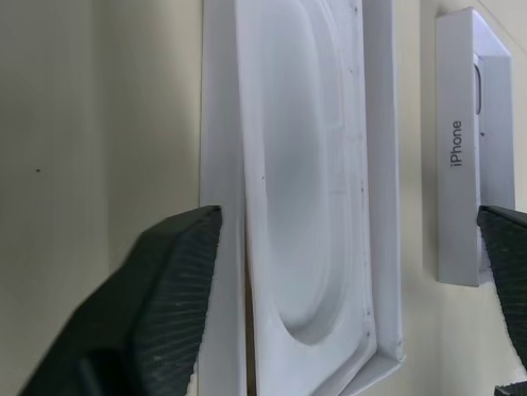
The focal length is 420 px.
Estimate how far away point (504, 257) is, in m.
0.089
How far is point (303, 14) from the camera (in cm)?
16.8
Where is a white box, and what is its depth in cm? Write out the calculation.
Location: (476, 176)
Opposite edges: (473, 10), (477, 285)
Apparent span = sqrt((477 - 473)^2 + (285 - 10)^2) = 275 px
Physical span: about 18.1 cm
Distance from the camera = focal length * physical span / apparent span = 420 * 18.1 / 275 = 27.6 cm
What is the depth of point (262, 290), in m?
0.119
